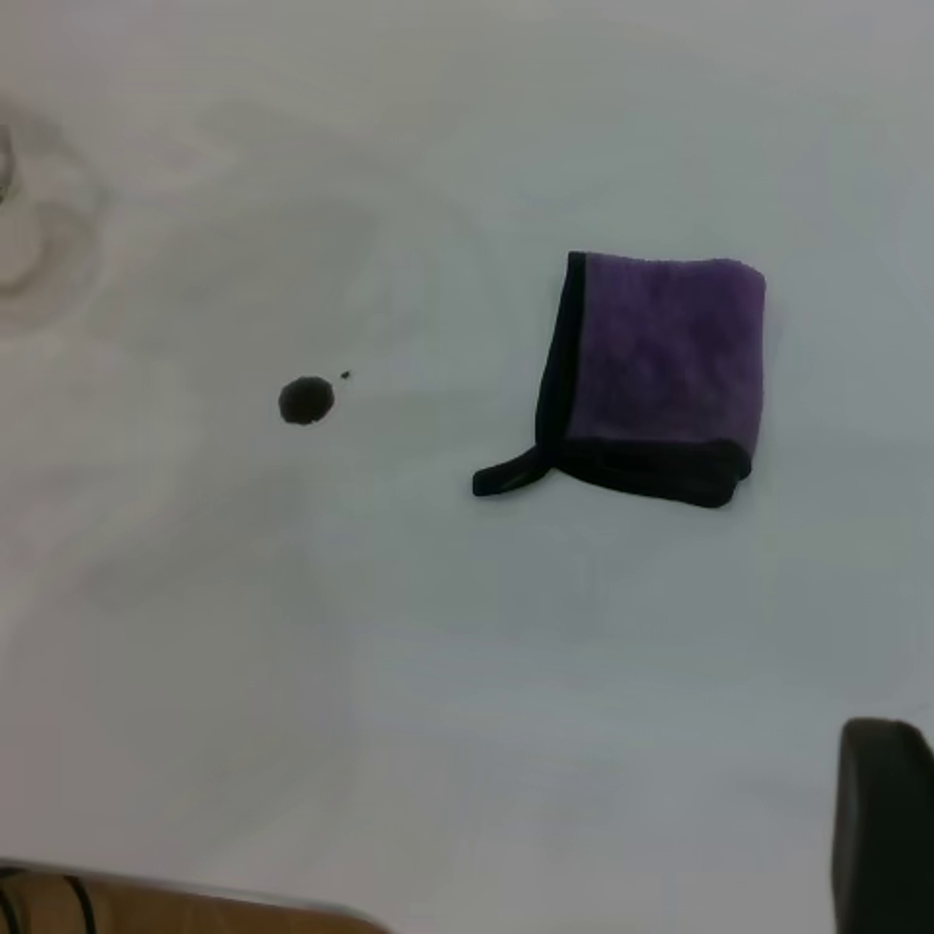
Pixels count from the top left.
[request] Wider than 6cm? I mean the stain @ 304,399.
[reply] No
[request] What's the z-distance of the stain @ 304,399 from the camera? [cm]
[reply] 57.4
